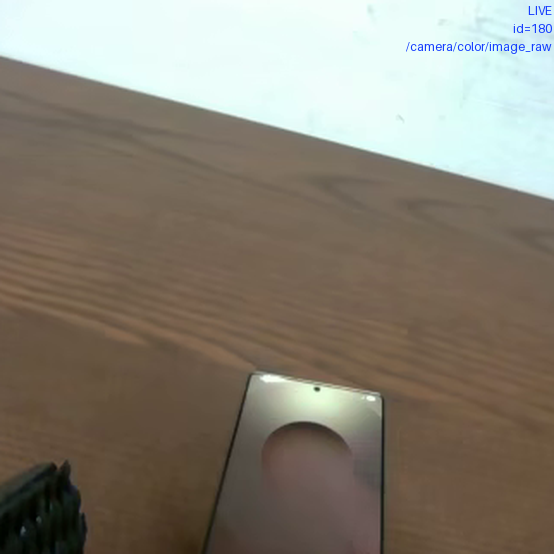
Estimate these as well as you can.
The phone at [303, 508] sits 18.3 cm from the gripper's fingertips.
